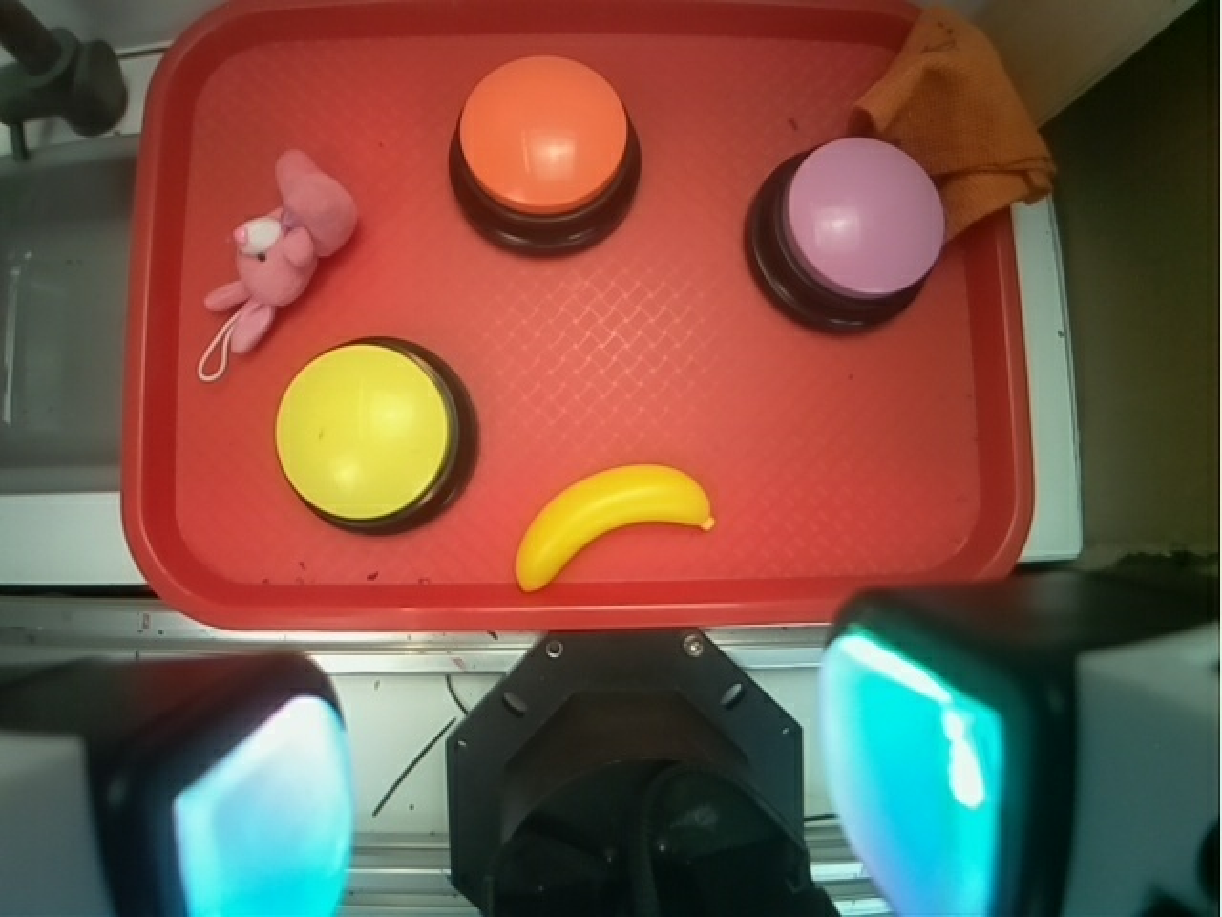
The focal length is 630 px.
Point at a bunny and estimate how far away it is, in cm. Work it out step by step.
Position in the image: (281, 243)
Edge pixels: (202, 380), (327, 176)
Size in the image = √((327 - 202)² + (380 - 176)²) = 239 px
Physical size ≈ 11.1 cm
Depth = focal length × physical size / size in the image = 630 × 11.1 / 239 = 29.3 cm
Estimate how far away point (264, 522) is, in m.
0.286
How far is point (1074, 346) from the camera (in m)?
0.311
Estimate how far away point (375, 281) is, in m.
0.292
